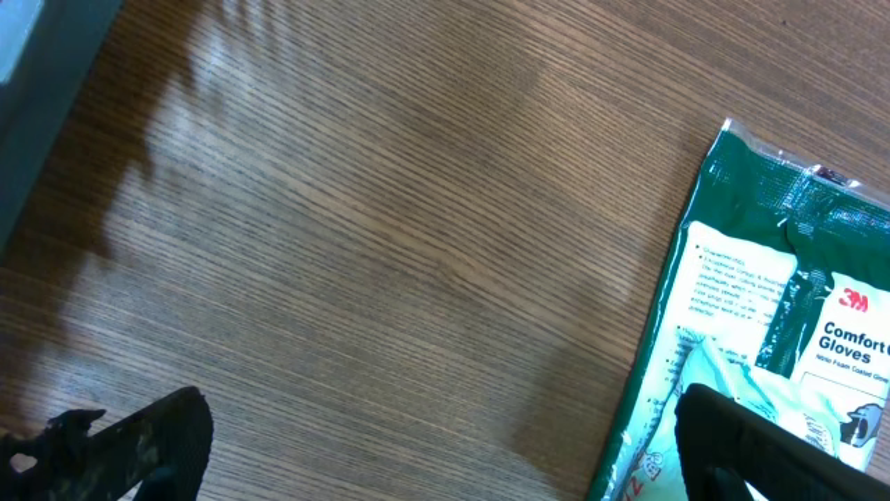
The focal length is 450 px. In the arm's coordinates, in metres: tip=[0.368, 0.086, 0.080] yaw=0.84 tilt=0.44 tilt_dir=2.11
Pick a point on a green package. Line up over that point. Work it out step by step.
Green package: pixel (773, 283)
Where the gripper would land: (412, 323)
Gap right in the picture ~ 0.162 m
Gap up in the picture ~ 0.017 m
Picture right, in the arm's axes = (cos(yaw), sin(yaw)) = (cos(0.84), sin(0.84)) = (0.667, 0.745)
Picture up, in the arm's axes = (-sin(yaw), cos(yaw)) = (-0.745, 0.667)
Move = gap right * picture right + gap up * picture up = 0.162 * (0.667, 0.745) + 0.017 * (-0.745, 0.667) = (0.095, 0.132) m
Goal = tip + move = (0.368, 0.086) + (0.095, 0.132) = (0.463, 0.218) m
Distance to move = sqrt(0.095**2 + 0.132**2) = 0.163 m
Lined up to begin with (within 0.02 m)? 0.163 >= 0.02, so no
